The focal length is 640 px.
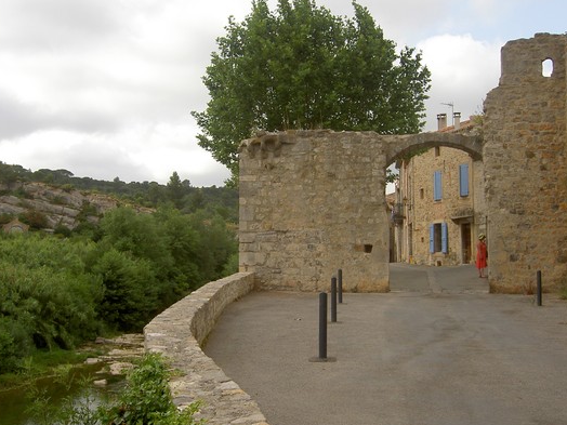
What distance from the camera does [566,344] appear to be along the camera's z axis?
7916 millimetres

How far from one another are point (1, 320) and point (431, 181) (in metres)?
21.1

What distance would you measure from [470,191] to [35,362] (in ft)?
62.7

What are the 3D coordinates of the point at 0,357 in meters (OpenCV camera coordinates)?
(-7.45, 3.82, 17.00)

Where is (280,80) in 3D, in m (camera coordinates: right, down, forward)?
(-0.09, -4.51, 22.02)

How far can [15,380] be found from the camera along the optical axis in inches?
648

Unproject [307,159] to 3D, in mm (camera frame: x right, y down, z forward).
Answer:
(555, -1207, 14645)

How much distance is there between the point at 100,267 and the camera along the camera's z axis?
24.9 meters

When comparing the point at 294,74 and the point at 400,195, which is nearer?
the point at 294,74

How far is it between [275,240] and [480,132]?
554 centimetres

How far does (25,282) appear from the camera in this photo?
20394 mm

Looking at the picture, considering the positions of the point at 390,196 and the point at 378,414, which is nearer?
the point at 378,414

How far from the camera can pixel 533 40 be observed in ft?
45.8

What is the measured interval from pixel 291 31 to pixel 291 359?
56.9ft

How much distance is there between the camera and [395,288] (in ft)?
53.1

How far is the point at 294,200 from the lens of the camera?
48.1ft

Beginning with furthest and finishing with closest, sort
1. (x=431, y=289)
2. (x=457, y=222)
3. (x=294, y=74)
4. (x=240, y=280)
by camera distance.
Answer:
(x=457, y=222) → (x=294, y=74) → (x=431, y=289) → (x=240, y=280)

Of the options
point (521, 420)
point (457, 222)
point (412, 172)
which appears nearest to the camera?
point (521, 420)

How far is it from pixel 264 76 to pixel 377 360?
16444 mm

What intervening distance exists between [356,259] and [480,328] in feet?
17.3

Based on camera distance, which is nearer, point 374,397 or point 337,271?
point 374,397

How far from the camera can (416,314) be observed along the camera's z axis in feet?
36.0

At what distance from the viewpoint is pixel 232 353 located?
7.75 m
